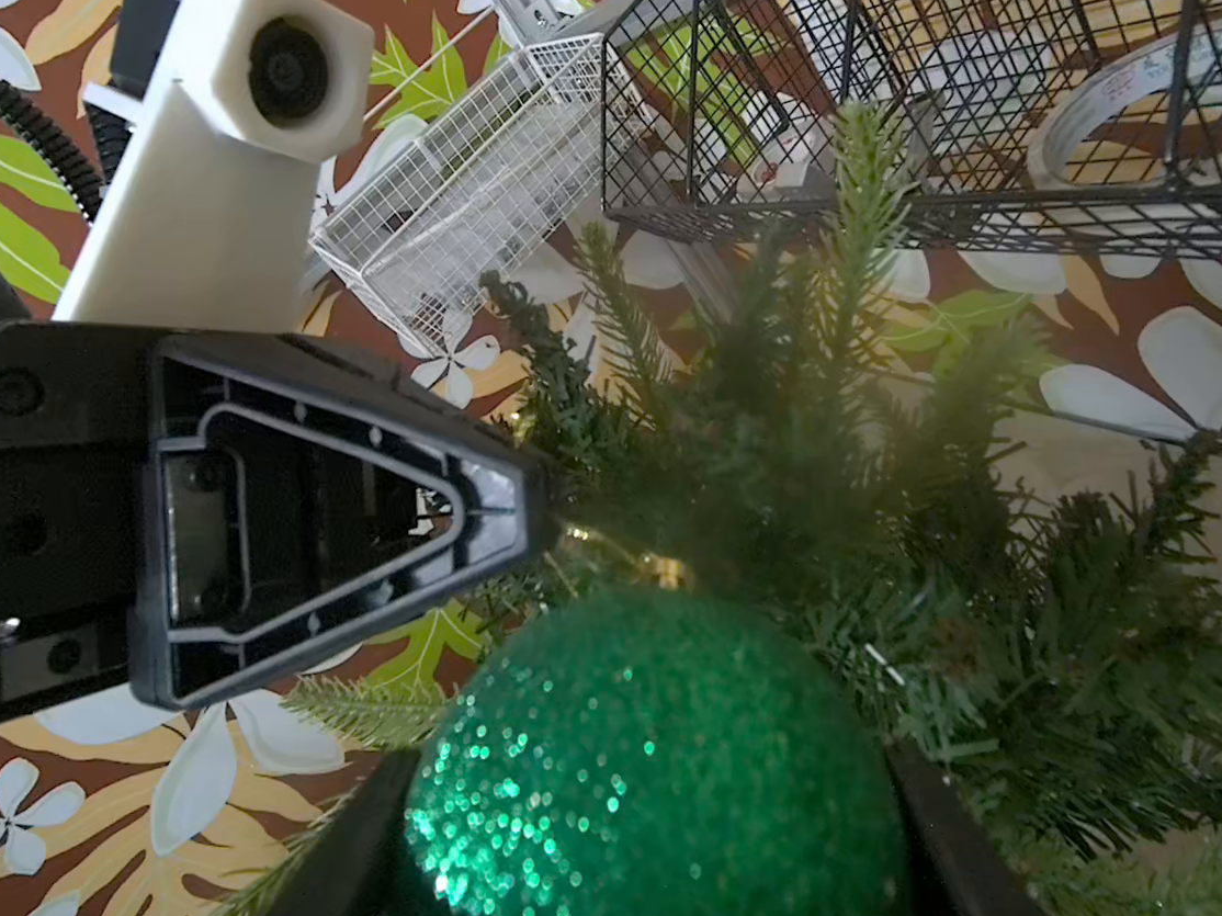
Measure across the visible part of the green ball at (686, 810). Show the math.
Real size ≈ 5.0 cm
Edge pixels: (405, 812), (897, 809)
Size in the image = sqrt((897 - 405)^2 + (812 - 809)^2) = 492 px
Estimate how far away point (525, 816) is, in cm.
6.9
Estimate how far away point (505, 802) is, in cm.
7.0
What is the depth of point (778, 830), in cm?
6.6
